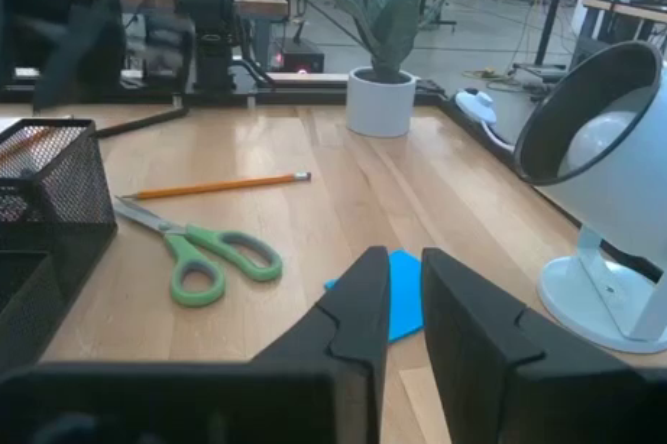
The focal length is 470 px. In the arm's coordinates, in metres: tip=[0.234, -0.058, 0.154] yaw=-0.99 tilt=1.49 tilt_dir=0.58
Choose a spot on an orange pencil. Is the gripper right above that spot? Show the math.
Orange pencil: at (0, 155)
Going straight down, the gripper lands: below the image
Error right in the image ~ -0.242 m
Error up in the image ~ 0.196 m
Image right, in the arm's axes = (cos(yaw), sin(yaw)) = (cos(-0.99), sin(-0.99)) = (0.549, -0.836)
Image up, in the arm's axes = (-sin(yaw), cos(yaw)) = (0.836, 0.549)
Move = error right * image right + error up * image up = -0.242 * (0.549, -0.836) + 0.196 * (0.836, 0.549) = (0.031, 0.310) m
Goal = tip + move = (0.234, -0.058) + (0.031, 0.310) = (0.265, 0.252) m
Length of the move = sqrt(0.031**2 + 0.310**2) = 0.312 m
Lined up (within 0.02 m)? 0.312 >= 0.02, so no
